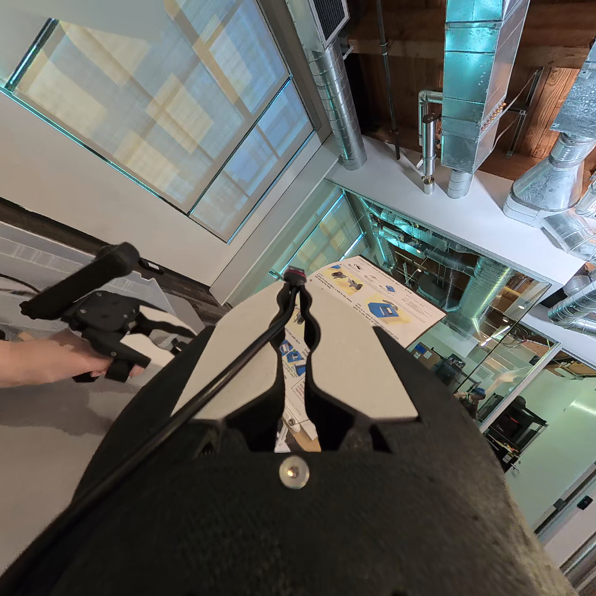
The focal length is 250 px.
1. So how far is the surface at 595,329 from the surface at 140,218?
15.9 ft
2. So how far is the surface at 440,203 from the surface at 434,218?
0.6 ft
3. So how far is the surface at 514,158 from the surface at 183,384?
12.2 ft
